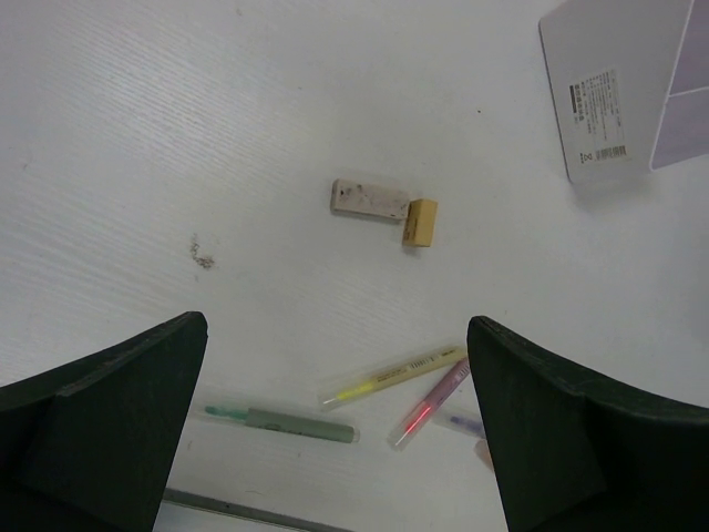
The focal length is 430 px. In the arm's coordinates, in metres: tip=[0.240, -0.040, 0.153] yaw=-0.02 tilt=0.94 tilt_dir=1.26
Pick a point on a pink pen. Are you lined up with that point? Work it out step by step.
Pink pen: pixel (424, 410)
Going straight down, the gripper lands at: (260, 299)
Error right in the picture ≈ 0.122 m
Error up in the picture ≈ -0.084 m
Picture right, in the arm's axes = (cos(yaw), sin(yaw)) = (cos(-0.02), sin(-0.02)) = (1.000, -0.020)
Picture up, in the arm's axes = (-sin(yaw), cos(yaw)) = (0.020, 1.000)
Move = error right × picture right + error up × picture up = 0.122 × (1.000, -0.020) + (-0.084) × (0.020, 1.000) = (0.120, -0.086) m
Goal = tip + move = (0.240, -0.040) + (0.120, -0.086) = (0.360, -0.126) m
Length of the move = √(0.120² + (-0.086)²) = 0.148 m
Lined up (within 0.02 m)? 0.148 ≥ 0.02, so no
